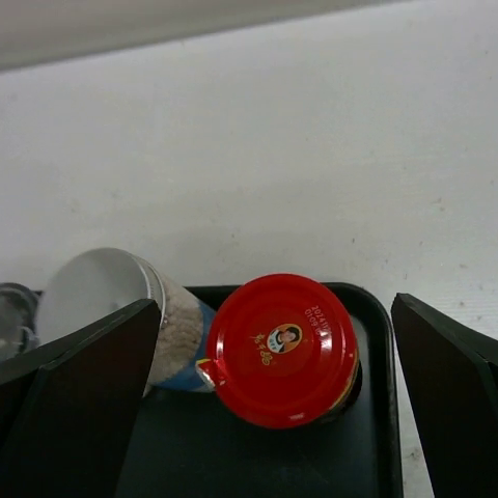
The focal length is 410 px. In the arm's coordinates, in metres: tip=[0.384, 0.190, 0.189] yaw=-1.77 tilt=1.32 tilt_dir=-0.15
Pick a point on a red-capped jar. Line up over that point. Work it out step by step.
Red-capped jar: at (281, 349)
Where the gripper would land: (290, 326)
Gap right in the picture ≈ -0.004 m
Gap up in the picture ≈ -0.009 m
Picture right, in the arm's axes = (cos(yaw), sin(yaw)) = (cos(-1.77), sin(-1.77)) = (-0.198, -0.980)
Picture up, in the arm's axes = (-sin(yaw), cos(yaw)) = (0.980, -0.198)
Move = gap right × picture right + gap up × picture up = -0.004 × (-0.198, -0.980) + (-0.009) × (0.980, -0.198) = (-0.008, 0.006) m
Target = tip + move = (0.384, 0.190) + (-0.008, 0.006) = (0.376, 0.196) m
Distance to move = √((-0.008)² + 0.006²) = 0.010 m
Already lined up (within 0.02 m)? 0.010 < 0.02, so yes
